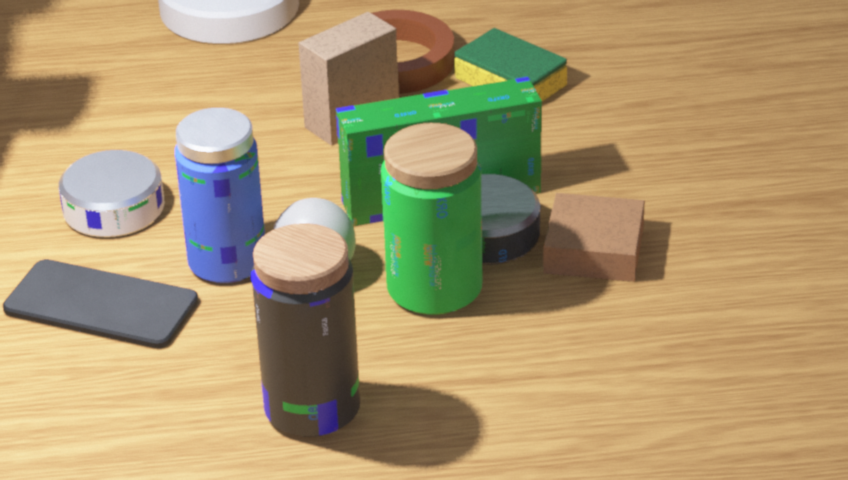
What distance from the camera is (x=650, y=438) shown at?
1505mm

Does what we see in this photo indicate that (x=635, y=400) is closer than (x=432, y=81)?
Yes

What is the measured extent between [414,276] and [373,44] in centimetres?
27.7

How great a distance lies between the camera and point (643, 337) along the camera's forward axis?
5.236 ft

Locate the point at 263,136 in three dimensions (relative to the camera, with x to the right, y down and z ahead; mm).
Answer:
(-141, -91, 1828)

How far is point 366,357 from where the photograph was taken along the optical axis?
158.5 centimetres

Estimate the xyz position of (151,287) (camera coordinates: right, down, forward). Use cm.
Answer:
(-21.6, 3.8, 164.7)

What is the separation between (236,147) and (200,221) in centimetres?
7.3

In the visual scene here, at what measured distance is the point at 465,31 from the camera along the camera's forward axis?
196.2 centimetres

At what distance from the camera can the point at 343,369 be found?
1.48 m

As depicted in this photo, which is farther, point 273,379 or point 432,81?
point 432,81

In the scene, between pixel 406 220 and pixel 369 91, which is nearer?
pixel 406 220

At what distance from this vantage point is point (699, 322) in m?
1.61

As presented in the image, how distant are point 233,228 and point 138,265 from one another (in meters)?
0.10

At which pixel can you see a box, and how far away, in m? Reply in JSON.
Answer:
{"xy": [594, 237], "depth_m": 1.653}

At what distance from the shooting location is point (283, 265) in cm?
143.5

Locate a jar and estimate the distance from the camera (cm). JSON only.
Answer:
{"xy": [219, 193], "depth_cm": 160.3}

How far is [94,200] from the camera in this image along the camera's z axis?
66.82 inches

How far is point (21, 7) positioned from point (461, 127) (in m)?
0.55
